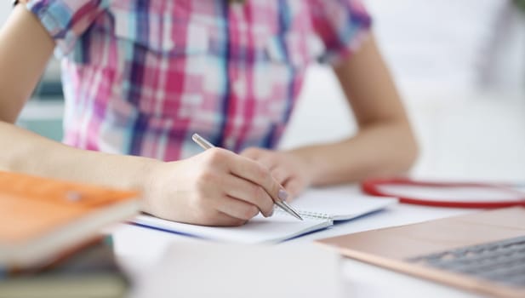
How distant is the silver pen at (276, 202) from the spiral notebook at (282, 222), in mm?
21
How far into the scene is the surface at (6, 92), counting from the camera, in mm?
1042
Depth of the silver pen at (276, 202) from the viewer, in mm?
895
Can you tell how far the spiral notebook at (282, 222) is from the camera, in mm?
898
The surface at (175, 217) or the surface at (277, 7): which one is nearer the camera?
surface at (175, 217)
Depth of the surface at (19, 53) from the viewer, in mm?
1041
